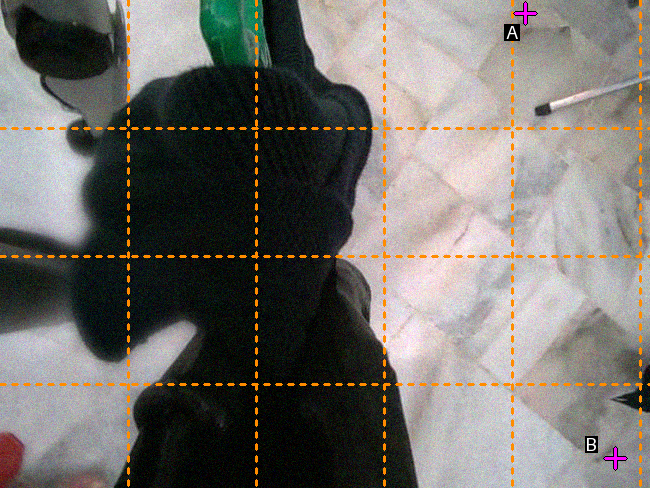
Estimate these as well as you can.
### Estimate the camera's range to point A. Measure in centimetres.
96.8

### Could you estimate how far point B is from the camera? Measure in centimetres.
91.1

